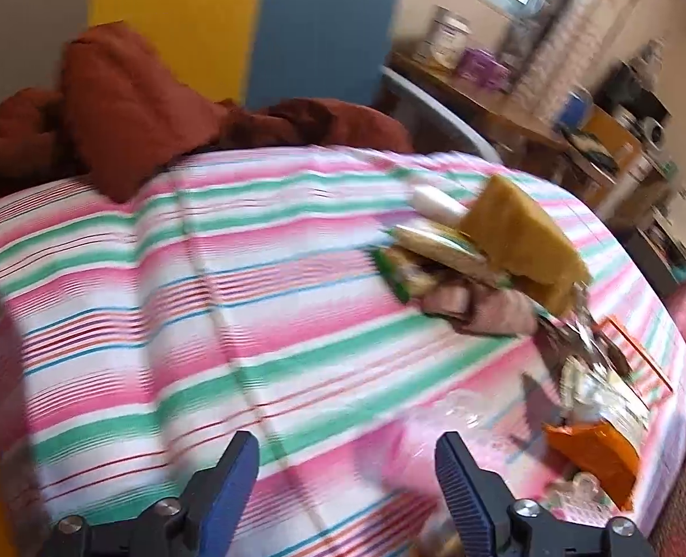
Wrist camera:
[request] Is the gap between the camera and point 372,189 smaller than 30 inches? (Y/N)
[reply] Y
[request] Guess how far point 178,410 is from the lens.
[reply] around 167 millimetres
